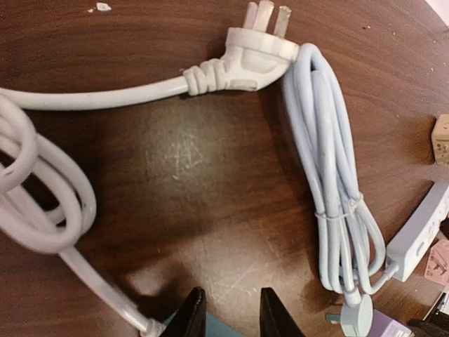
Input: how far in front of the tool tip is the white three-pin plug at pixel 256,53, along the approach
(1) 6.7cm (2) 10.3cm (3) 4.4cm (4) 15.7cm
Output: 3
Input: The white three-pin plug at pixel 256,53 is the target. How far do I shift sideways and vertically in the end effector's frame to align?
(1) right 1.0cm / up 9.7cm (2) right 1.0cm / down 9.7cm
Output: 1
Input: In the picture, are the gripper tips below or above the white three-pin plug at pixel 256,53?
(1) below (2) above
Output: 1
